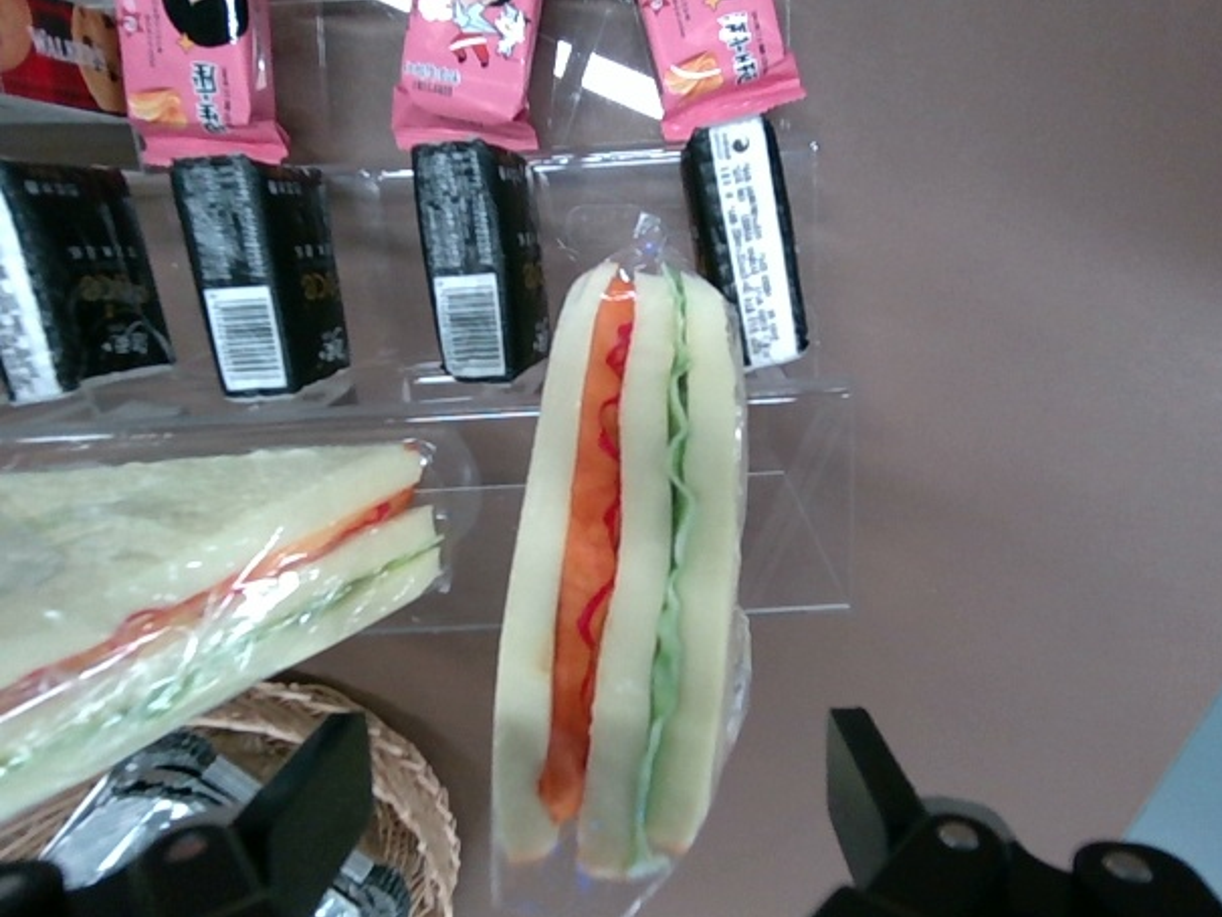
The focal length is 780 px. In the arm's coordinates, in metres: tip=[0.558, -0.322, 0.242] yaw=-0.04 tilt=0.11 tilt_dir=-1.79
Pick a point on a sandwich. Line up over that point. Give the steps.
Sandwich: at (623, 570)
Going straight down, the gripper lands at: (612, 677)
Offset right in the picture ≈ 0.002 m
Offset up in the picture ≈ 0.018 m
Picture right, in the arm's axes = (cos(yaw), sin(yaw)) = (cos(-0.04), sin(-0.04)) = (0.999, -0.040)
Picture up, in the arm's axes = (-sin(yaw), cos(yaw)) = (0.040, 0.999)
Move = offset right × picture right + offset up × picture up = 0.002 × (0.999, -0.040) + 0.018 × (0.040, 0.999) = (0.003, 0.018) m
Goal = tip + move = (0.558, -0.322) + (0.003, 0.018) = (0.561, -0.304) m
Distance to move = √(0.003² + 0.018²) = 0.018 m
Lined up before the move (within 0.02 m)? 0.018 < 0.02, so yes
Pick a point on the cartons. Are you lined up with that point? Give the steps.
Cartons: at (475, 257)
Going straight down, the gripper lands at: (612, 677)
Offset right in the picture ≈ -0.046 m
Offset up in the picture ≈ 0.090 m
Picture right, in the arm's axes = (cos(yaw), sin(yaw)) = (cos(-0.04), sin(-0.04)) = (0.999, -0.040)
Picture up, in the arm's axes = (-sin(yaw), cos(yaw)) = (0.040, 0.999)
Move = offset right × picture right + offset up × picture up = -0.046 × (0.999, -0.040) + 0.090 × (0.040, 0.999) = (-0.042, 0.092) m
Goal = tip + move = (0.558, -0.322) + (-0.042, 0.092) = (0.516, -0.230) m
Distance to move = √((-0.042)² + 0.092²) = 0.101 m
Lined up (within 0.02 m)? 0.101 ≥ 0.02, so no
